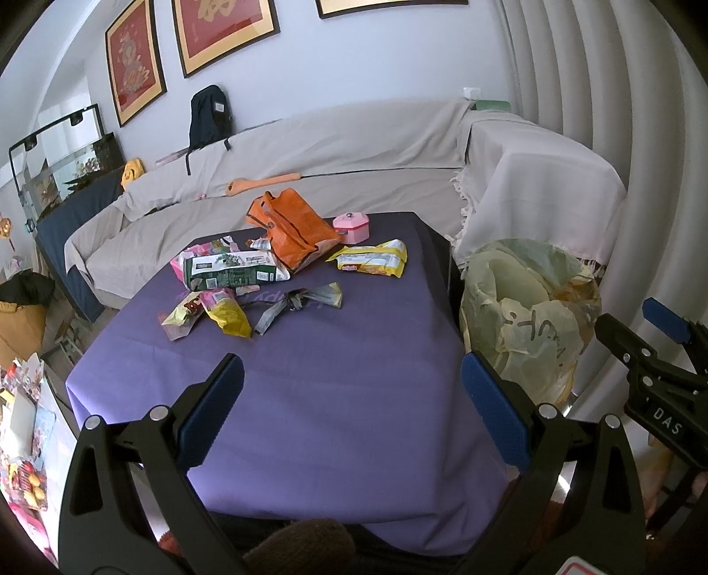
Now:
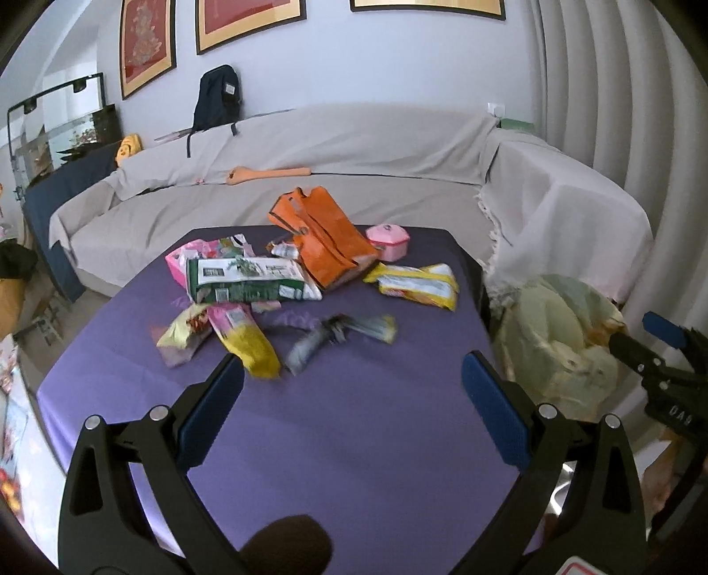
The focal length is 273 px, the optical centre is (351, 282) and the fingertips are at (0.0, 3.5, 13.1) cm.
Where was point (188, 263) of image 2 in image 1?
[185, 262]
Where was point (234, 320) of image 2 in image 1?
[218, 298]
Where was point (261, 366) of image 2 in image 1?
[233, 328]
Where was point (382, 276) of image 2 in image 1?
[340, 255]
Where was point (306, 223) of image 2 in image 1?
[273, 219]
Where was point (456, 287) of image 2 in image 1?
[405, 258]
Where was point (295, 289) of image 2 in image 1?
[268, 273]
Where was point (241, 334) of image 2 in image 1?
[221, 306]
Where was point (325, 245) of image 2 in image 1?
[288, 234]
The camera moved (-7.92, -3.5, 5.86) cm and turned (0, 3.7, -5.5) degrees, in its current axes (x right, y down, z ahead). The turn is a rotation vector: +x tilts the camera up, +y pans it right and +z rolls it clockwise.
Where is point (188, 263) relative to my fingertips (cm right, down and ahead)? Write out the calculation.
Same point in image 1: (185, 262)
Lens distortion: too large to triangulate
Depth by eye ≈ 29.7 cm
Right of the camera ≈ -20.4 cm
Down from the camera ≈ -2.3 cm
From the fingertips = (right, down, depth) − fingertips = (-20.4, -2.3, 29.7) − (0.0, 3.5, 13.1) = (-20.4, -5.8, 16.6) cm
Between the fingers? no
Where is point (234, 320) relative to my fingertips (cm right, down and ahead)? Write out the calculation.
Same point in image 1: (218, 298)
Lens distortion: too large to triangulate
Depth by eye ≈ 25.9 cm
Right of the camera ≈ -12.0 cm
Down from the camera ≈ 3.9 cm
From the fingertips = (right, down, depth) − fingertips = (-12.0, 3.9, 25.9) − (0.0, 3.5, 13.1) = (-12.0, 0.4, 12.8) cm
Between the fingers? no
